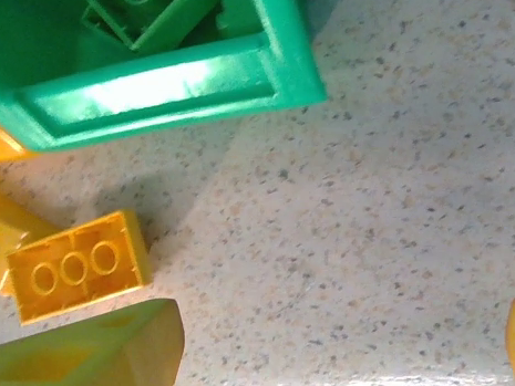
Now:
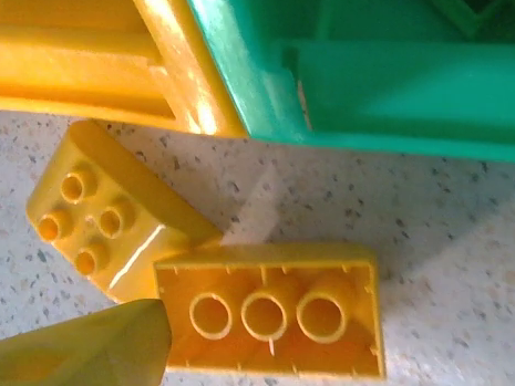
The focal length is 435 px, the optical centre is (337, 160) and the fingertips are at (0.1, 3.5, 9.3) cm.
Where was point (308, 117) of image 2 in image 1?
[48, 129]
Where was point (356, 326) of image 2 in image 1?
[123, 257]
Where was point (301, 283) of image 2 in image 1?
[93, 240]
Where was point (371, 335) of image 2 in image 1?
[133, 261]
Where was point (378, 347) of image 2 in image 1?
[134, 266]
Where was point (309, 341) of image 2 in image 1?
[101, 275]
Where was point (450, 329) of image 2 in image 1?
[209, 257]
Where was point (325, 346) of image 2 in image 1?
[111, 277]
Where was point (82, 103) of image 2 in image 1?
out of view
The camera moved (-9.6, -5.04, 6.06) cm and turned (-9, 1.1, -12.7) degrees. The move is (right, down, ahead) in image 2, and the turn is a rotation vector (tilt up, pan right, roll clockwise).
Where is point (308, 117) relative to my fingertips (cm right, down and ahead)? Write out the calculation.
Match in image 1: (48, 129)
Lens distortion: small
Corrected for the turn = (48, 129) rotated by (9, -1.1, 12.7) degrees = (47, -9)
Shift in x = 47 - 308 = -261 px
Pixels from centre = 47 - 337 = -290 px
Depth = (focal length × move right - pixels from centre × move ahead) / shift = (435 × (-9.6) - (-290) × 6.06) / (-261) = (-4176 - (-1757.4)) / (-261) = -2418.6 / (-261) = 9.3 cm
Right of the camera = (x - centre x) × depth / focal length = (308 - 337) × 9.3 / 435 = -0.6 cm
Down from the camera = (y - centre y) × depth / focal length = (117 - 160) × 9.3 / 435 = -0.9 cm
Offset = (right, down, depth) - fingertips = (-0.6, -0.9, 9.3) - (0.1, 3.5, 9.3) = (-0.7, -4.4, 0.0) cm
Is that point where the fingertips would close? no
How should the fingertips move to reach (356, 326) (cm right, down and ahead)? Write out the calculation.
Match in image 1: (123, 257)
Lens distortion: small
Corrected for the turn = (123, 257) rotated by (9, -1.1, 12.7) degrees = (107, 139)
Shift in x = 107 - 356 = -249 px
Pixels from centre = 107 - 337 = -230 px
Depth = (focal length × move right - pixels from centre × move ahead) / shift = (435 × (-9.6) - (-230) × 6.06) / (-249) = (-4176 - (-1393.8)) / (-249) = -2782.2 / (-249) = 11.2 cm
Right of the camera = (x - centre x) × depth / focal length = (356 - 337) × 11.2 / 435 = 0.5 cm
Down from the camera = (y - centre y) × depth / focal length = (326 - 160) × 11.2 / 435 = 4.3 cm
Offset = (right, down, depth) - fingertips = (0.5, 4.3, 11.2) - (0.1, 3.5, 9.3) = (0.4, 0.8, 1.9) cm
Is that point where the fingertips would close? maybe
